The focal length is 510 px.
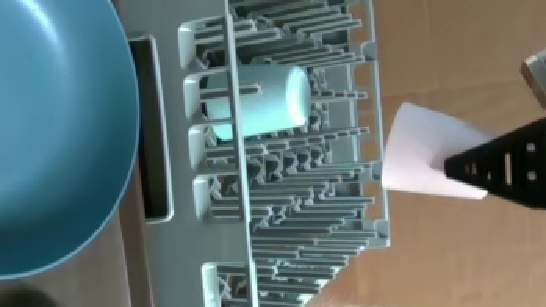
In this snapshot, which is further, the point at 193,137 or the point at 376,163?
the point at 376,163

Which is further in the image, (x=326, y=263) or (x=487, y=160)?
(x=326, y=263)

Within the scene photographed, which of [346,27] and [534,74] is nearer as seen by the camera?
[534,74]

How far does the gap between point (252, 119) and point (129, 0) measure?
0.502 ft

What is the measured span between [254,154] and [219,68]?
209 mm

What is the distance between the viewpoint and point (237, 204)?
39.5 centimetres

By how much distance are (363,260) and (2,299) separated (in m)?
0.792

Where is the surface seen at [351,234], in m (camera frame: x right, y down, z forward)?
(0.116, 0.122, 0.776)

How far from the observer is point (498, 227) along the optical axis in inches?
35.16

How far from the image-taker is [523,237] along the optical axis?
880 mm

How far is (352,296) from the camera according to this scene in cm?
97.9

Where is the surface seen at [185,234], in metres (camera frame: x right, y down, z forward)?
(-0.072, 0.065, 0.407)

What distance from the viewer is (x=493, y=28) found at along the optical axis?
2.829 ft

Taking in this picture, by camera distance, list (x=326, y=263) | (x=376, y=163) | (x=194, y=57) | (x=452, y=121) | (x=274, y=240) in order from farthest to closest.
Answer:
(x=376, y=163) → (x=326, y=263) → (x=274, y=240) → (x=452, y=121) → (x=194, y=57)

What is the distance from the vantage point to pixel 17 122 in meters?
0.313

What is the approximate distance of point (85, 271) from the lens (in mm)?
360

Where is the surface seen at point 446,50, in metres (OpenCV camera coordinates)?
(0.293, -0.174, 0.893)

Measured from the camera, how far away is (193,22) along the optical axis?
390 mm

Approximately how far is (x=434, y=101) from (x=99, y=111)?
692 mm

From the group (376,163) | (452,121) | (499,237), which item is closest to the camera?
(452,121)

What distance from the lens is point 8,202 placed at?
300 millimetres

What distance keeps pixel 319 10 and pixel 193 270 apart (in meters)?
0.395

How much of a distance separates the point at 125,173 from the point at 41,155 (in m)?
0.057
